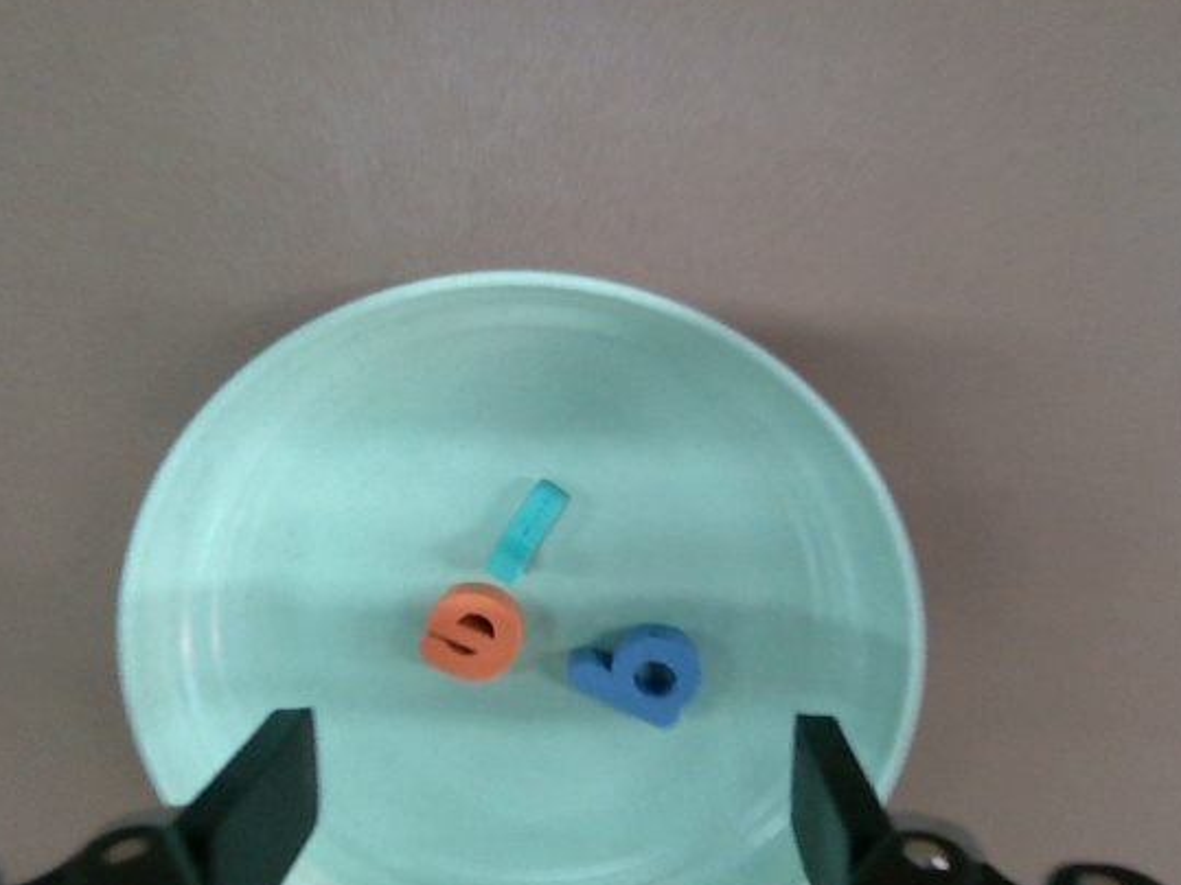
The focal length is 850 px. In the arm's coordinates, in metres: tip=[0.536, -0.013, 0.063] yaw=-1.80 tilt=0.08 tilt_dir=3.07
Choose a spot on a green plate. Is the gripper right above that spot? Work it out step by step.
Green plate: pixel (505, 815)
Where the gripper would land: (573, 603)
Gap right in the picture: about -0.021 m
Gap up in the picture: about -0.065 m
Picture right, in the arm's axes = (cos(yaw), sin(yaw)) = (cos(-1.80), sin(-1.80)) = (-0.227, -0.974)
Picture up, in the arm's axes = (-sin(yaw), cos(yaw)) = (0.974, -0.227)
Move = gap right * picture right + gap up * picture up = -0.021 * (-0.227, -0.974) + (-0.065) * (0.974, -0.227) = (-0.059, 0.035) m
New position = tip + move = (0.536, -0.013) + (-0.059, 0.035) = (0.477, 0.022) m
Distance to move = sqrt((-0.059)^2 + 0.035^2) = 0.069 m
Lined up (within 0.02 m)? 0.069 >= 0.02, so no
